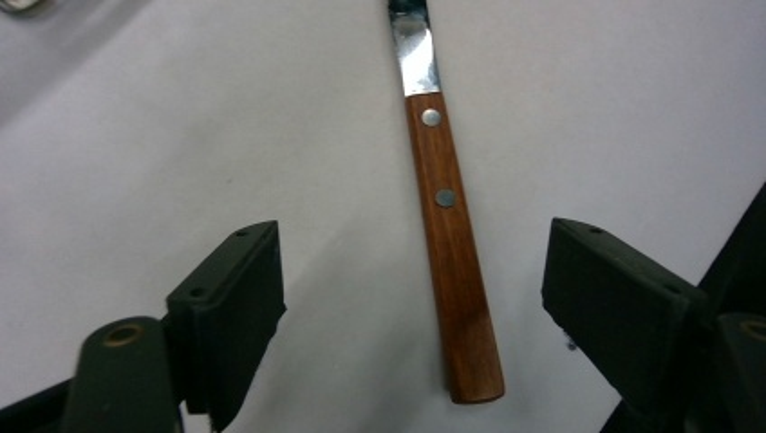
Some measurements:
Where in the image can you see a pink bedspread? I'd need a view that shows the pink bedspread, and this one doesn't.
Could you tell me the width of the handle? Approx. 1.4 centimeters.
